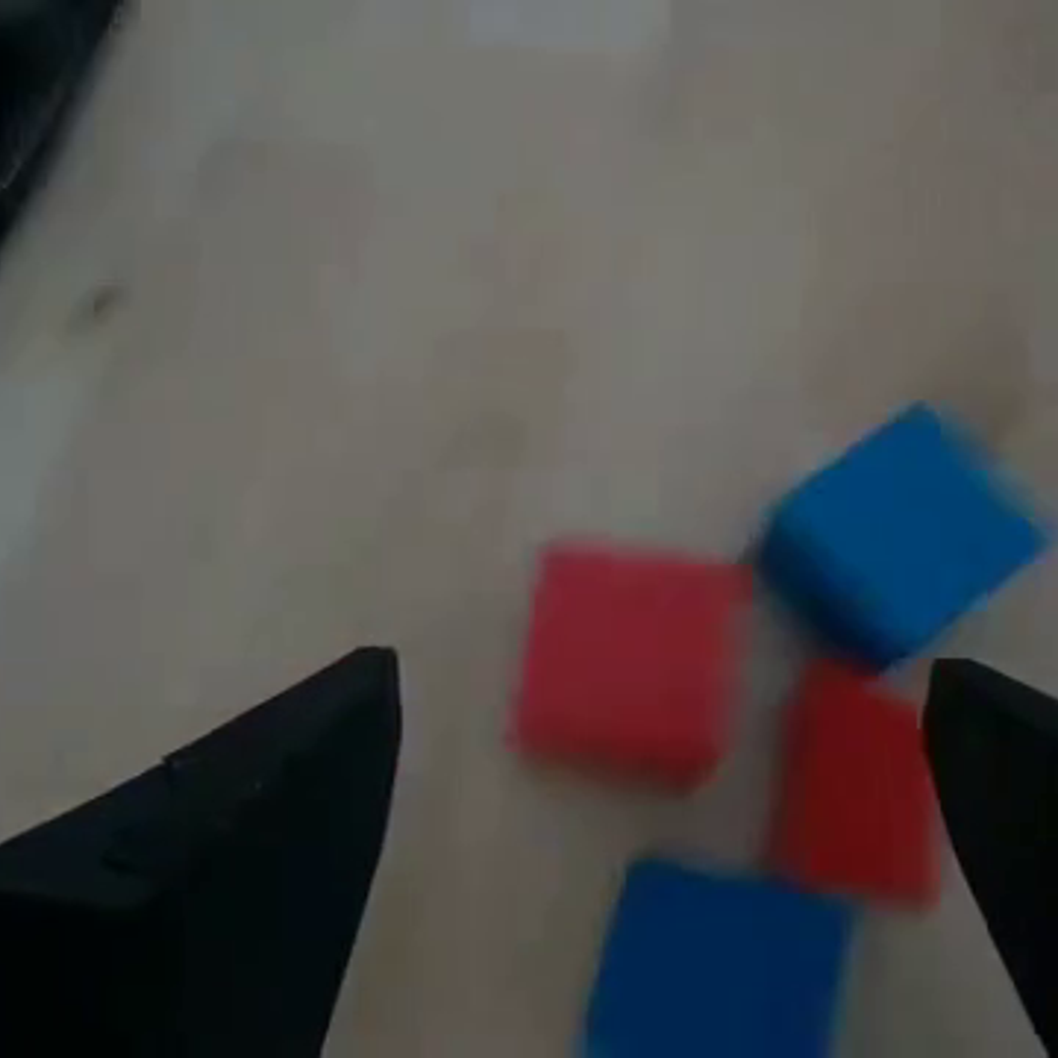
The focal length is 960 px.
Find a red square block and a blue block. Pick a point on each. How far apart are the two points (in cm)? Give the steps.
Red square block: at (627, 689), depth ≈ 13.3 cm
Blue block: at (724, 944), depth ≈ 13.4 cm
Offset in the image plane ≈ 3.9 cm
Depth offset = 13.4 − 13.3 = 0.1 cm
Distance = √(offset in the image plane² + depth offset²) = √(3.9² + 0.1²) = 3.9 cm
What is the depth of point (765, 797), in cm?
15.7
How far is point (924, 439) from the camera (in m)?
0.147
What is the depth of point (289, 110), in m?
0.206
